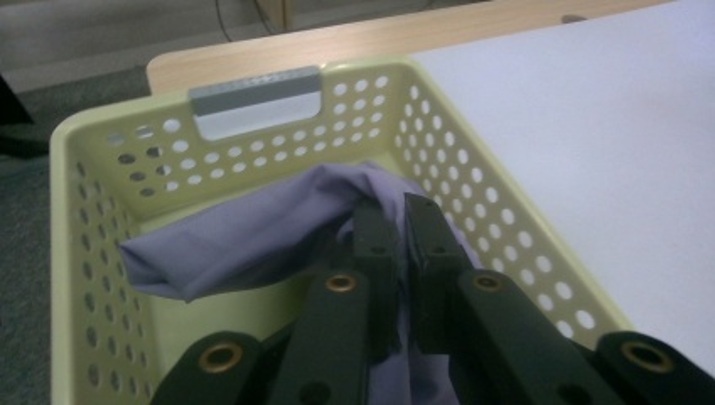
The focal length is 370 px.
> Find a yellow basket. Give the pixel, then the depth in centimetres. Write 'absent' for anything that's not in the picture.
(93, 194), 18.9cm
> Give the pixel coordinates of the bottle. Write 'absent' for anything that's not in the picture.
absent
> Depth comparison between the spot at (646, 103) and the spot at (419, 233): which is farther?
the spot at (646, 103)
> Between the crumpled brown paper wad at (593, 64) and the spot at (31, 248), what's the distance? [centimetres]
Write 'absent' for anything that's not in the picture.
absent
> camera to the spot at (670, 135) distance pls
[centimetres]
36.0cm
